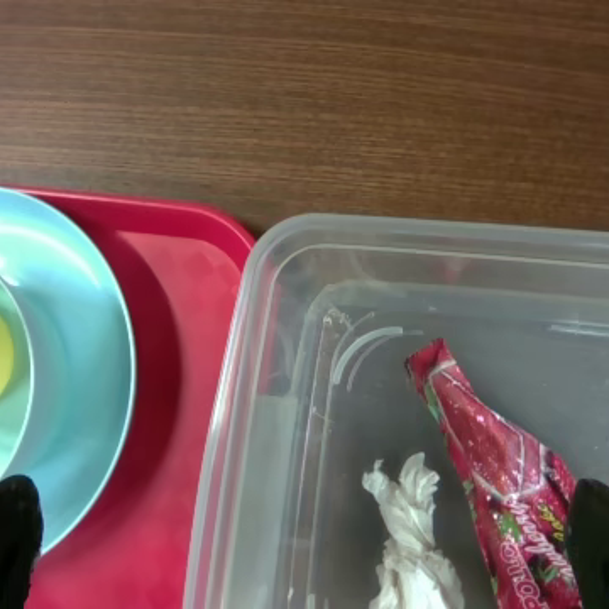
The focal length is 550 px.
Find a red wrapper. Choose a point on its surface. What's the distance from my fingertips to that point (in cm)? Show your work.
Where the fingertips would meet: pixel (301, 504), depth ≈ 9.5 cm
Red wrapper: pixel (501, 491), depth ≈ 21.1 cm
Forward = object depth - fingertip depth = 21.1 - 9.5 = 11.6 cm
Right of the fingertips ≈ 7.7 cm
Down from the fingertips ≈ 3.8 cm
Straight-line distance = √(forward² + right² + down²) = √(11.6² + 7.7² + 3.8²) = 14.4 cm
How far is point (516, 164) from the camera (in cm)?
25.0
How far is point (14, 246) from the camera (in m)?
0.270
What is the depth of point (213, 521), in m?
0.142
